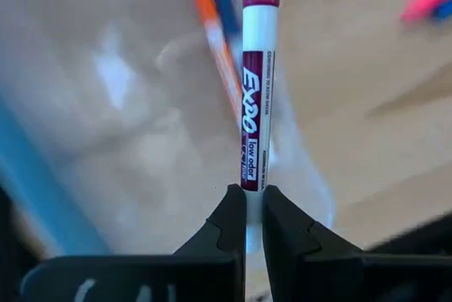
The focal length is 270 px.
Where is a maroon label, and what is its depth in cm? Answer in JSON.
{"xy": [252, 57], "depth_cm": 8.5}
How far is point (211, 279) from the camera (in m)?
0.035
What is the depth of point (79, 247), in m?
0.205
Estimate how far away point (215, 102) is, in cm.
19.4
